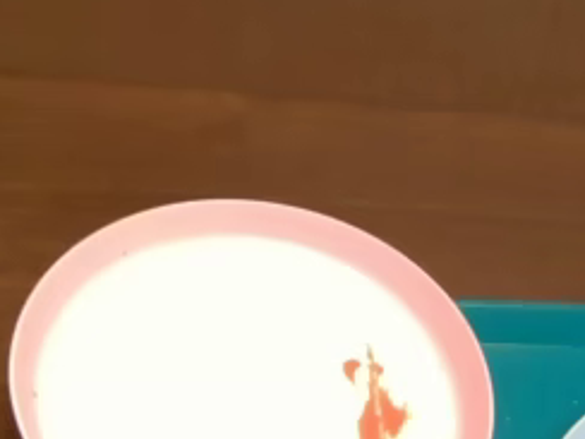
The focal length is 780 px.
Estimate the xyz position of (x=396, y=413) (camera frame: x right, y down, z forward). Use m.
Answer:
(0.042, 0.078, 0.312)

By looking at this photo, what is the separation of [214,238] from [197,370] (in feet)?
0.212

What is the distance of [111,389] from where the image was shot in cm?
30.3

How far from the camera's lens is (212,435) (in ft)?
0.983

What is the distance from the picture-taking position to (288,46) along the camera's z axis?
598 mm

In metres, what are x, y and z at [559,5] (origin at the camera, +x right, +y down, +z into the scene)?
(0.201, -0.160, 0.571)

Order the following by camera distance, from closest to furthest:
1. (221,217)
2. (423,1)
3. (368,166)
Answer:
(221,217)
(368,166)
(423,1)

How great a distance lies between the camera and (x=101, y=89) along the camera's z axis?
596mm

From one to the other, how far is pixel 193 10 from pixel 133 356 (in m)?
0.343

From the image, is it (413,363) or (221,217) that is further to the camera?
(221,217)

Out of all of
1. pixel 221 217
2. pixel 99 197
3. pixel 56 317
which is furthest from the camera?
pixel 99 197

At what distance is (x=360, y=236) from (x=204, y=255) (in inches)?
2.85

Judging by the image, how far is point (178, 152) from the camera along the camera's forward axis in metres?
0.515

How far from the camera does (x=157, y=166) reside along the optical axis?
497 mm

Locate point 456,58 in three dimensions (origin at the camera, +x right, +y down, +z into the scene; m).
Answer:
(0.128, -0.125, 0.596)

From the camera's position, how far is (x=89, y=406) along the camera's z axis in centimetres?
29.2

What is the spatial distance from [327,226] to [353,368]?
0.071 metres

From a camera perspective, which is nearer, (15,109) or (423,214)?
(423,214)

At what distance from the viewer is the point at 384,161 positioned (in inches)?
20.50

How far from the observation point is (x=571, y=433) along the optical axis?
29.0 centimetres

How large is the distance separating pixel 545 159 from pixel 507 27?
11.3cm

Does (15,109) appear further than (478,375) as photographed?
Yes

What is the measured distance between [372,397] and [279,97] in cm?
33.2
